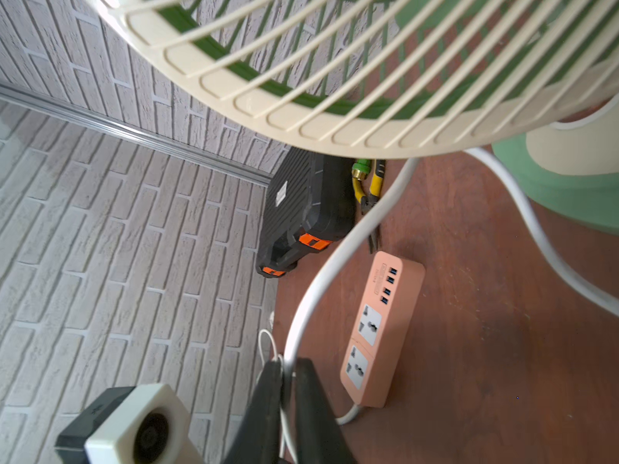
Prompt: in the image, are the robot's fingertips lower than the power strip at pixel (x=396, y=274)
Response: yes

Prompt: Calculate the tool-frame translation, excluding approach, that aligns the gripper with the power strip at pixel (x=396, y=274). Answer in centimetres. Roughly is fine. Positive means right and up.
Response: 11, -8

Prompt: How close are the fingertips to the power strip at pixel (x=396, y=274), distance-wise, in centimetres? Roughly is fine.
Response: 21

